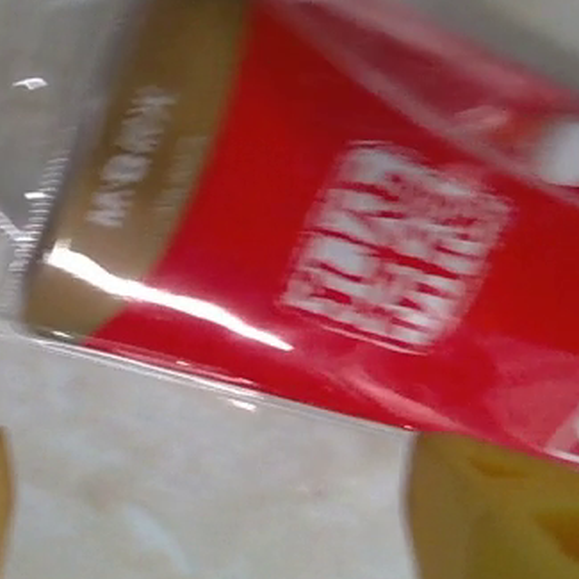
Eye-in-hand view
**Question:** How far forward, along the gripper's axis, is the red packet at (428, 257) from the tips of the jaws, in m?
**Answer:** 0.048

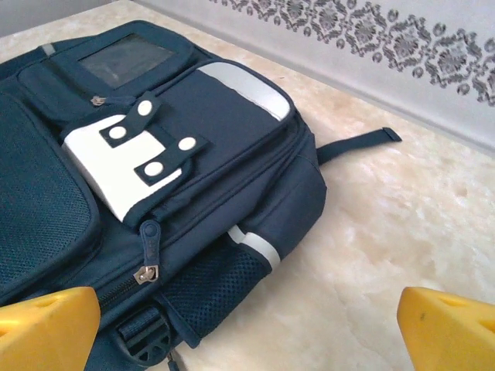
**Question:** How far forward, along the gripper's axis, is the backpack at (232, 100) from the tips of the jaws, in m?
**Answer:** 0.226

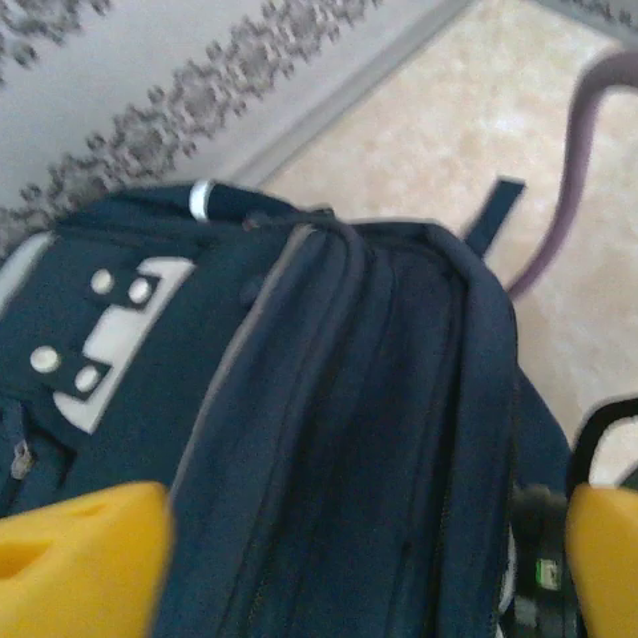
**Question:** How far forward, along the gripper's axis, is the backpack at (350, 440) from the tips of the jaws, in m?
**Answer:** 0.076

